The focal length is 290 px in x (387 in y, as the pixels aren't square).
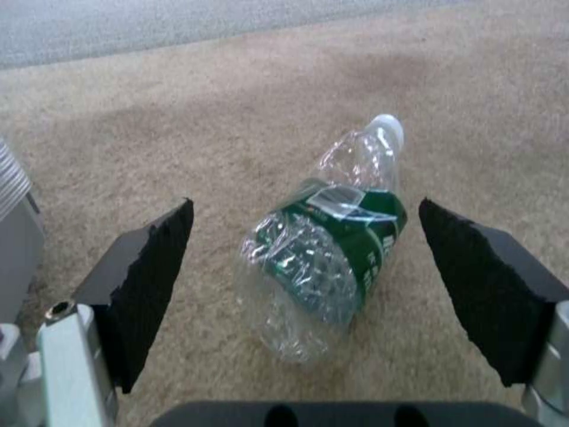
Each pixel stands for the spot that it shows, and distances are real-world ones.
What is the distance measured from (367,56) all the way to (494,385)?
431 millimetres

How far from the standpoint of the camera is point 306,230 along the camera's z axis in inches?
5.58

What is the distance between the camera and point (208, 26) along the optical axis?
2.665ft

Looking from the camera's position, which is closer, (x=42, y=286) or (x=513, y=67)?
(x=42, y=286)

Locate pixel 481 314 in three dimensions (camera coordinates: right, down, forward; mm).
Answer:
(61, 24, 89)

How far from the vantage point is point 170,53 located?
2.004 feet

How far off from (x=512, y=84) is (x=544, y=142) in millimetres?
124

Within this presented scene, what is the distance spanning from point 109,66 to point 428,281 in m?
0.654

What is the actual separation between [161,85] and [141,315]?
1.510ft

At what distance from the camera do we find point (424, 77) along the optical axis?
0.403 meters

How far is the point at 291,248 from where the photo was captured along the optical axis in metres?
0.140

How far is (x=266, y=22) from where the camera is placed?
787 millimetres

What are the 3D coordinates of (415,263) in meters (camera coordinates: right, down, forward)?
(0.088, 0.025, 0.194)

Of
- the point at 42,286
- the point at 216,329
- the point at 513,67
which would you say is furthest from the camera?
the point at 513,67

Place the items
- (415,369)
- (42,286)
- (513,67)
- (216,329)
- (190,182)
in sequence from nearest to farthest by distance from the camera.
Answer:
1. (415,369)
2. (216,329)
3. (42,286)
4. (190,182)
5. (513,67)

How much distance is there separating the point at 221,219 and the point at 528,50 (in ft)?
1.632

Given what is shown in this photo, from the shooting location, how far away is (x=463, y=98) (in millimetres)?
350

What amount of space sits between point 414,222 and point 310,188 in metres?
0.099

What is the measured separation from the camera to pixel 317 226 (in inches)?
5.58

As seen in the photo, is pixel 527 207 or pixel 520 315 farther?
pixel 527 207

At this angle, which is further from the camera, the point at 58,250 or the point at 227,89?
the point at 227,89

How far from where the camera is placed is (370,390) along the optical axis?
0.473 feet

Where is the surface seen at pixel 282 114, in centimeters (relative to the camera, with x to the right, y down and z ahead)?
(-0.3, -9.1, 36.2)
